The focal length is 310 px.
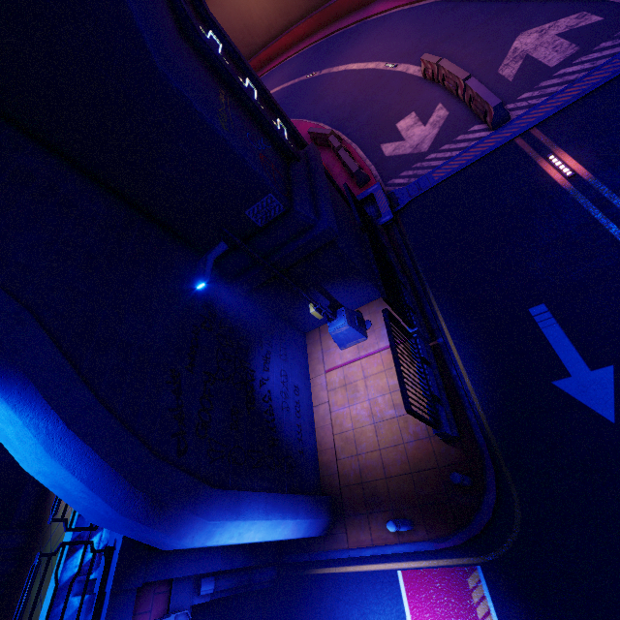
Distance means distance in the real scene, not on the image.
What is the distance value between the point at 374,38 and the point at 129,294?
82.0ft

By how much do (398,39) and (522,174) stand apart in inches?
611

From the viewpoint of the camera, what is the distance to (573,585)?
18.3 ft

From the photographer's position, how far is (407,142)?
46.1 ft

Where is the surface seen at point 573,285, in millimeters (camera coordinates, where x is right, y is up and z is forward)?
(6523, 610, 7660)

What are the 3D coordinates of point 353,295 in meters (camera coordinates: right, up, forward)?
(1.47, 0.48, 10.59)

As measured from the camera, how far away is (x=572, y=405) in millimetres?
6676

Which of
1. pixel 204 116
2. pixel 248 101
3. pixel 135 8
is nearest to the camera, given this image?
pixel 135 8

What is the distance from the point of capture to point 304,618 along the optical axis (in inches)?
311

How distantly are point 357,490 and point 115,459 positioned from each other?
6122mm

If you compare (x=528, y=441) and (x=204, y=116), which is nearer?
(x=204, y=116)

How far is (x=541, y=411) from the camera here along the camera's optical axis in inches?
273

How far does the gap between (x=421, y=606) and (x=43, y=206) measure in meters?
11.2

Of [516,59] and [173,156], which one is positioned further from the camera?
[516,59]

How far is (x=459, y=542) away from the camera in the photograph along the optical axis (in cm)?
661

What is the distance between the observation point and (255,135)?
26.9 feet

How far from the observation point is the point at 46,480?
4.77 metres

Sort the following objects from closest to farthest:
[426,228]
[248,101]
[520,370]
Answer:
[520,370] < [248,101] < [426,228]

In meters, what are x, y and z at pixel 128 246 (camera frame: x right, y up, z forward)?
(-4.12, 1.44, 7.03)

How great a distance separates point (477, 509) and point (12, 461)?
13422 millimetres

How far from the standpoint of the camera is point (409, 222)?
38.8 feet

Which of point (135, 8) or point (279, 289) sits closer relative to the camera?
point (135, 8)

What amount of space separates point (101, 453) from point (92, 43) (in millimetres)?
6698
